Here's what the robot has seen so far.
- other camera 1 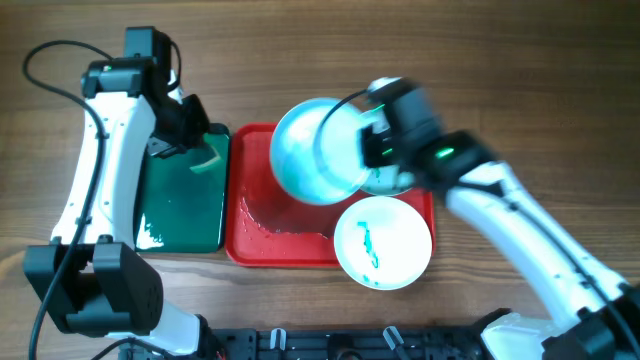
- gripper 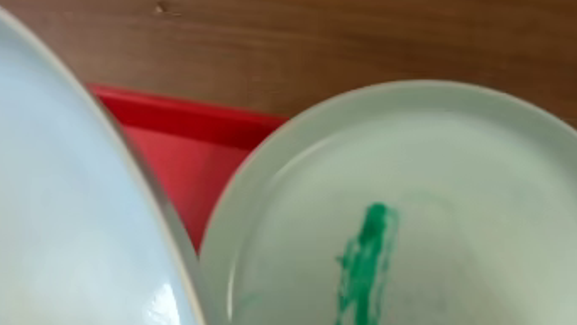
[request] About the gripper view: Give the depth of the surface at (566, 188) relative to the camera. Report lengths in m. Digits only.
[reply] 0.24
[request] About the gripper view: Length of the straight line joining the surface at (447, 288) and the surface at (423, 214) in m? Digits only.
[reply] 0.03
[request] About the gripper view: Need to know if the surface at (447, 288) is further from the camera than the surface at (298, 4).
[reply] No.
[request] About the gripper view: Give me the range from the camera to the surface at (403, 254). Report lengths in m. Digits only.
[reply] 0.25
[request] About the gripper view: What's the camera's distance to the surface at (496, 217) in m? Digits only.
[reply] 0.24
